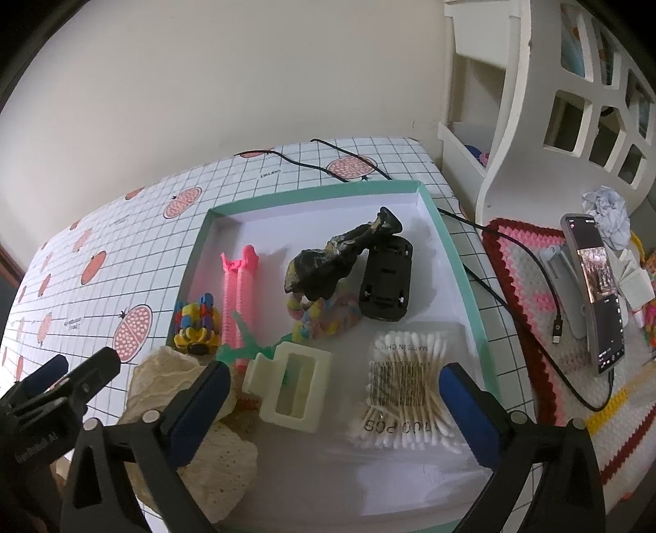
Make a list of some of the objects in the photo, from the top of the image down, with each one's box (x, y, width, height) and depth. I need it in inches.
- white tray: [180, 181, 318, 352]; 5.1 in
- pink plastic clip: [221, 245, 38, 123]; 7.4 in
- colorful braided hair tie: [287, 284, 74, 59]; 6.6 in
- colorful plastic toy: [174, 293, 47, 63]; 6.5 in
- cotton swab pack: [348, 331, 114, 122]; 5.0 in

